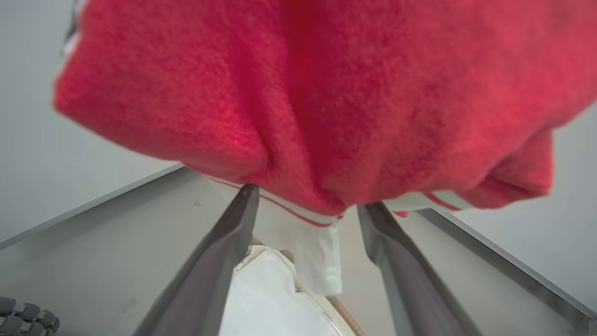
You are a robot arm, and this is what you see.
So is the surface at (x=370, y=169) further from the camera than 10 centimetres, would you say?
Nope.
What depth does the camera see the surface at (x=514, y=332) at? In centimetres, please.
Around 48.8 centimetres.
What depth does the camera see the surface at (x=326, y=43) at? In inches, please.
Around 2.4 inches.
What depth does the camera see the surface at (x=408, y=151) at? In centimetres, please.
Around 7.3 centimetres.
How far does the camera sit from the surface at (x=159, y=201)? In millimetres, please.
Around 625 millimetres.
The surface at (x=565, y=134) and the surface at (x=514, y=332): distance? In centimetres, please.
Around 41.6 centimetres.
